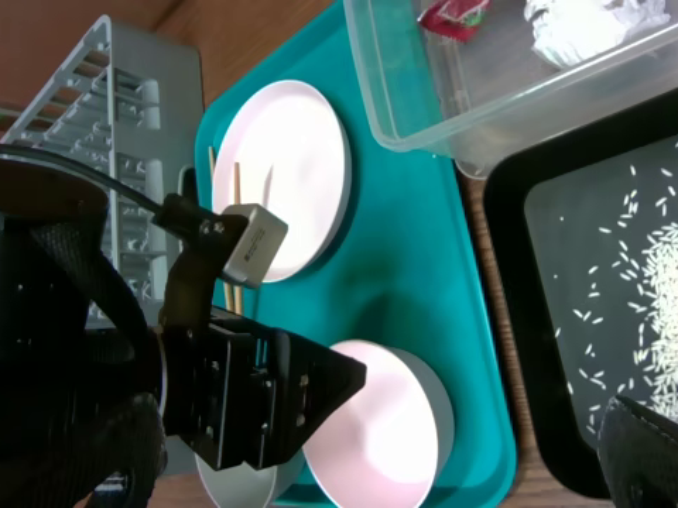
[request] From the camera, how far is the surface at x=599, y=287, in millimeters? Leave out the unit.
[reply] 254
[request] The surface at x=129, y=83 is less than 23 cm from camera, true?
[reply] no
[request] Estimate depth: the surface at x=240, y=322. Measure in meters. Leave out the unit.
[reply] 0.255
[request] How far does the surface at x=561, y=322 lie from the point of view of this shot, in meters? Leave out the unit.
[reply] 0.268
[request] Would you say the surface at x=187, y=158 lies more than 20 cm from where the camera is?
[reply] yes
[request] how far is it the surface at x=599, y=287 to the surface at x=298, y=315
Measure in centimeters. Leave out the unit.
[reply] 25.5
